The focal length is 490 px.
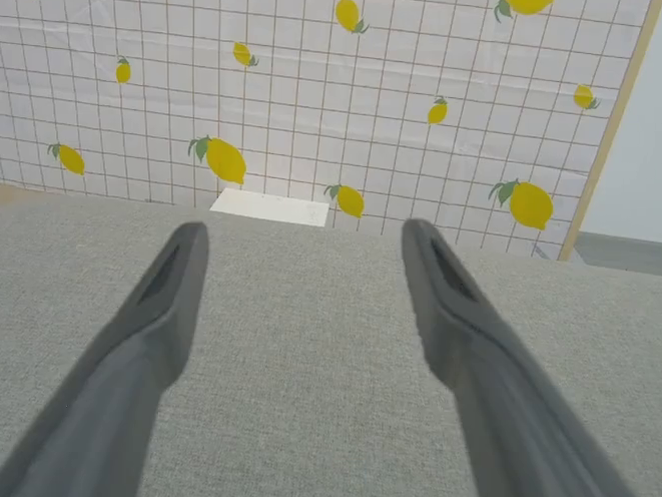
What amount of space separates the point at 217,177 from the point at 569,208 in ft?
2.250

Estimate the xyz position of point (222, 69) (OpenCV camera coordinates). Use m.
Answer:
(-0.203, -0.335, 0.878)

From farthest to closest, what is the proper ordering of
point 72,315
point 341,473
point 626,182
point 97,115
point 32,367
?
point 626,182, point 97,115, point 72,315, point 32,367, point 341,473

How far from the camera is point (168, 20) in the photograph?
2.747 feet

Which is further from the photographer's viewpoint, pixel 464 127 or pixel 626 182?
pixel 626 182

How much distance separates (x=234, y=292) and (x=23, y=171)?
3.070 feet

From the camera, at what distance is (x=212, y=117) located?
92.9 cm

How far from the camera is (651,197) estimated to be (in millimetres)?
1148

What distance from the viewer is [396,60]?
0.850 metres

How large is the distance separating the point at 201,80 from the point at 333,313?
0.694m

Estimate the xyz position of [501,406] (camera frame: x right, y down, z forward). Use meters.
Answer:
(0.029, 0.027, 0.092)

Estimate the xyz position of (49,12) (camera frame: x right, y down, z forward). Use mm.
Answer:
(-531, -445, 841)

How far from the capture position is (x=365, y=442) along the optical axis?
0.266 metres

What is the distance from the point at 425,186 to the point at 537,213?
8.56 inches

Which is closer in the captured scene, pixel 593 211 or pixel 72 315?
pixel 72 315

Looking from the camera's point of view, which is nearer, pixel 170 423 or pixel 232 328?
pixel 170 423

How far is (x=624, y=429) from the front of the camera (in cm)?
29.7

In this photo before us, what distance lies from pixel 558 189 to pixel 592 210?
0.938ft

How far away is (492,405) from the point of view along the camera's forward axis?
0.094 meters

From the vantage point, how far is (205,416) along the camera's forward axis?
0.268 meters

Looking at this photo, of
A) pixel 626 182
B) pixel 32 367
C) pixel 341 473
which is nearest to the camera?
pixel 341 473

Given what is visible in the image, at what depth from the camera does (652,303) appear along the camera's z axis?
0.424 m

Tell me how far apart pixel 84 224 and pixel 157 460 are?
0.879 ft
